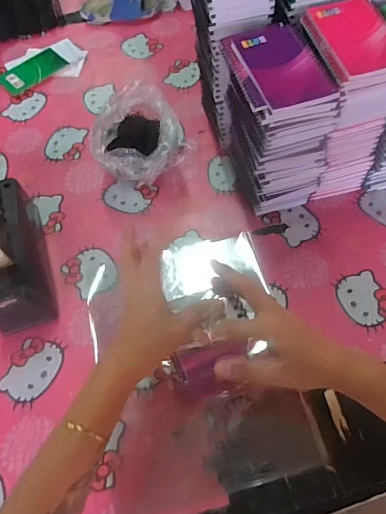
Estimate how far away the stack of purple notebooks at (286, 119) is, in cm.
59.5
